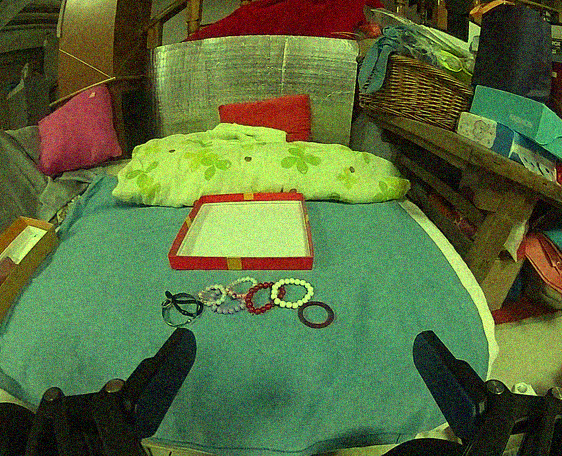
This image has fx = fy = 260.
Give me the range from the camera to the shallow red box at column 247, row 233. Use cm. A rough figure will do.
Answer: 56 centimetres.
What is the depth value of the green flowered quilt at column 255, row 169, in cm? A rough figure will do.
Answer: 65 centimetres.
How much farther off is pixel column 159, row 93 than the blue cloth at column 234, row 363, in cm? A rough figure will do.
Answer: 76 centimetres.
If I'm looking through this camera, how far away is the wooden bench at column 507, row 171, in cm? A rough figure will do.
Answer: 43 centimetres.
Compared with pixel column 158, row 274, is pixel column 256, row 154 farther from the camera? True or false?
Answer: True.
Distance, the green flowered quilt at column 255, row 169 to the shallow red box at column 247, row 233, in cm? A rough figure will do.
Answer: 19 centimetres.
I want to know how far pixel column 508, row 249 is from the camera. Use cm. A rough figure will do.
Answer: 64 centimetres.
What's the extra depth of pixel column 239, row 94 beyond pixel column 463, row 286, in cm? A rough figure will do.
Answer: 68 centimetres.
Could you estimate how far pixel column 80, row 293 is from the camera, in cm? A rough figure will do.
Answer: 40 centimetres.
